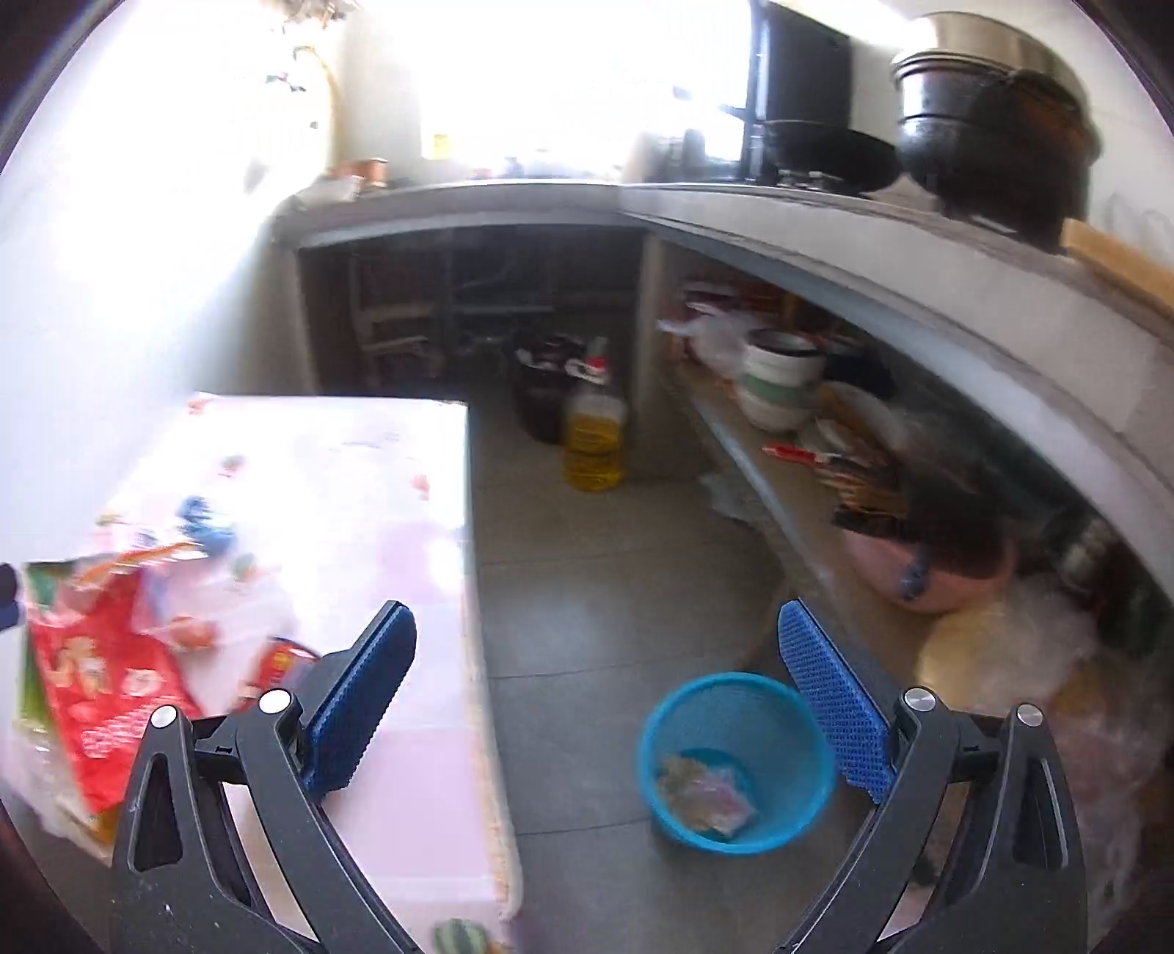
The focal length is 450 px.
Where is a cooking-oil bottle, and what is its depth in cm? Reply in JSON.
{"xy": [596, 412], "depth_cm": 112.3}
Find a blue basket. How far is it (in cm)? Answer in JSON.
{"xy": [748, 723], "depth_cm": 56.5}
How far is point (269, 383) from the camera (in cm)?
93.3
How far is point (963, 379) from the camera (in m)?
0.240
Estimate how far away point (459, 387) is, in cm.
164.3
